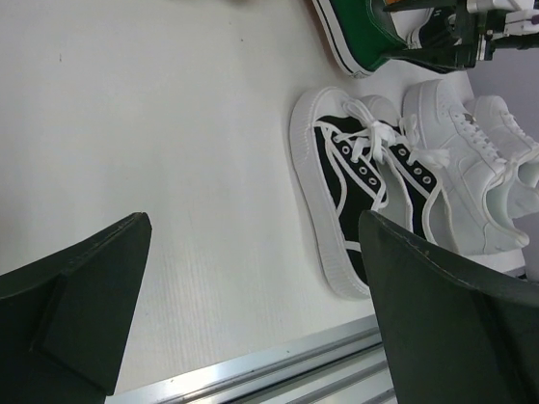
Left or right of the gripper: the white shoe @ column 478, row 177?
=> Right
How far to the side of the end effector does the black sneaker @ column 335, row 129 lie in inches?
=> Right by 3.6 in
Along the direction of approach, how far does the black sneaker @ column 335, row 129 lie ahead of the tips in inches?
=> Approximately 8.9 in
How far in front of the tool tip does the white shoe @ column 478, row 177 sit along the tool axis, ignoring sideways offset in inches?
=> Approximately 9.0 in
